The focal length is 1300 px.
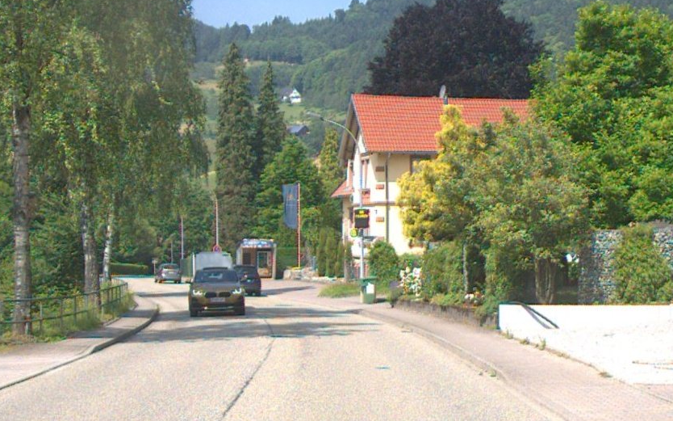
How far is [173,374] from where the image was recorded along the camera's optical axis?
19758 mm

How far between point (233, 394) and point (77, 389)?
280cm

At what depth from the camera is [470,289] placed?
1447 inches

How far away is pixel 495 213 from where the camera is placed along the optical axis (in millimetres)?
29578

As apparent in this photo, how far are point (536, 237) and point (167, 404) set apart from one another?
17.3m

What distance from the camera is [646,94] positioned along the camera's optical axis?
40219 mm

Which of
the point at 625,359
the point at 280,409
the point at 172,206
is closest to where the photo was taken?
the point at 280,409

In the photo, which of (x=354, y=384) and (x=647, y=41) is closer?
(x=354, y=384)

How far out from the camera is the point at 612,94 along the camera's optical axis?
39.9 metres

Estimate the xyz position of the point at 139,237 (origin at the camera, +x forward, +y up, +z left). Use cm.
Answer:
(6938, -134, 1047)

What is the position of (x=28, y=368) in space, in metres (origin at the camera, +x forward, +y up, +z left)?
(21.24, -2.44, 5.00)

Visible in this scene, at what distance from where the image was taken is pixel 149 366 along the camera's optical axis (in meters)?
21.6

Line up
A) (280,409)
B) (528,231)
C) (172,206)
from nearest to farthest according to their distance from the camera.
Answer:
(280,409)
(528,231)
(172,206)

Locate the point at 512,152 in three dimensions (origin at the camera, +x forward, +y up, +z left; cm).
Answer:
(2947, 124, -400)

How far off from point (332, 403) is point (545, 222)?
1521cm

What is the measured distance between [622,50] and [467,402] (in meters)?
26.3

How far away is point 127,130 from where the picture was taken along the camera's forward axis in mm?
38327

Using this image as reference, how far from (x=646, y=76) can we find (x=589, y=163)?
15.6ft

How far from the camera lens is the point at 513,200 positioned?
2995 centimetres

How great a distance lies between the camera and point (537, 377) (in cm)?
1827

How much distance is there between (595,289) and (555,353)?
346 inches

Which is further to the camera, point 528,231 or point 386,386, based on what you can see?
point 528,231

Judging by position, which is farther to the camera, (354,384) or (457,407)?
(354,384)
